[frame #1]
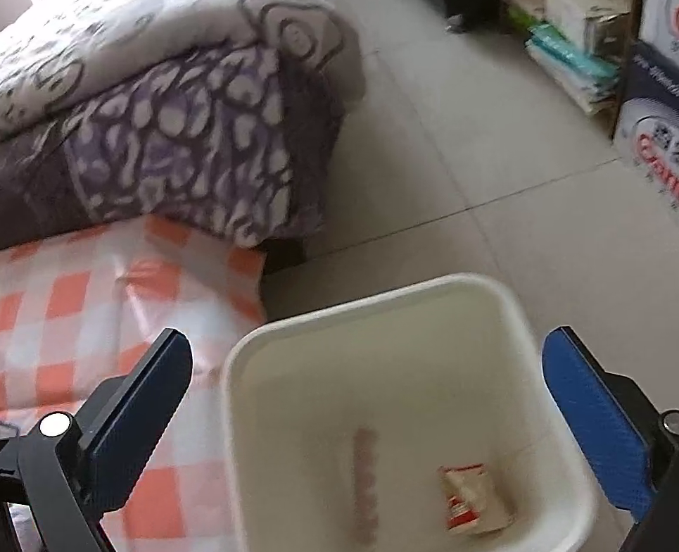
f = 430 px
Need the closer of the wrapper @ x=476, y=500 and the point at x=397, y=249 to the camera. the wrapper @ x=476, y=500
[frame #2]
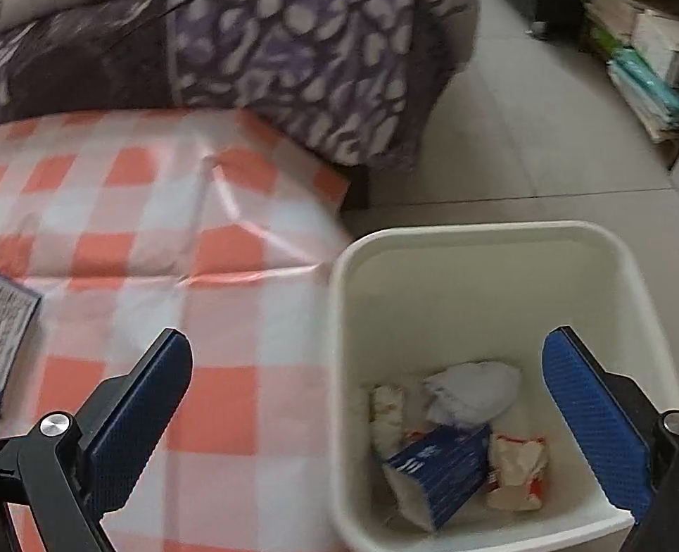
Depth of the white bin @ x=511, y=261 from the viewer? 314 mm
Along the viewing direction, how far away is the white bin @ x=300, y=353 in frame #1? 347 mm
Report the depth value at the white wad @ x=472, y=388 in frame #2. 436 mm
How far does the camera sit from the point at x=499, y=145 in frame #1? 742 mm
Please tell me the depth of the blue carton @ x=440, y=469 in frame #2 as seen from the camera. 370 mm
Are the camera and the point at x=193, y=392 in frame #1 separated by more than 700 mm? nope
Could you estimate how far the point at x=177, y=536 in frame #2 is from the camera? 203 mm
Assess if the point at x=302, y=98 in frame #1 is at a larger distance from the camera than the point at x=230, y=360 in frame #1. yep
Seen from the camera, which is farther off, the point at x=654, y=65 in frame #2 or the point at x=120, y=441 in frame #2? the point at x=654, y=65 in frame #2
